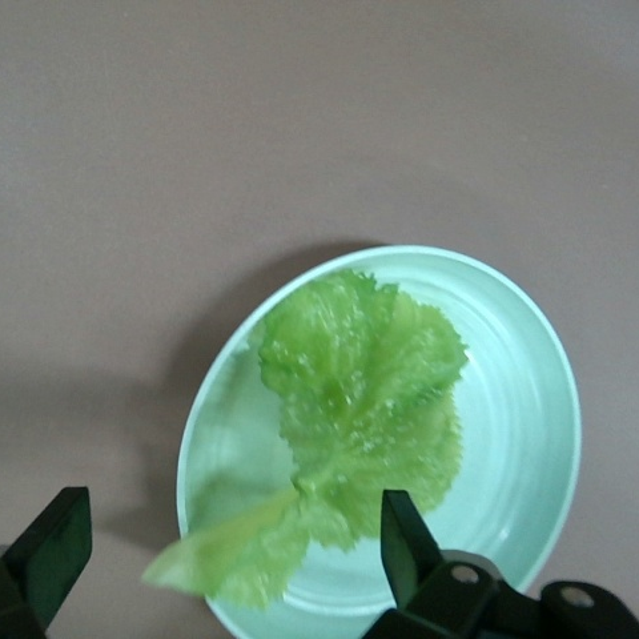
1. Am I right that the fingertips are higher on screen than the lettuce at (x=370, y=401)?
no
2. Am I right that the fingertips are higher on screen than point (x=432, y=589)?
yes
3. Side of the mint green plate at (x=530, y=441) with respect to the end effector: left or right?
right
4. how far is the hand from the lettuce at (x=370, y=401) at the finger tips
93mm
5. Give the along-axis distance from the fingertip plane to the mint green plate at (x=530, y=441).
96mm
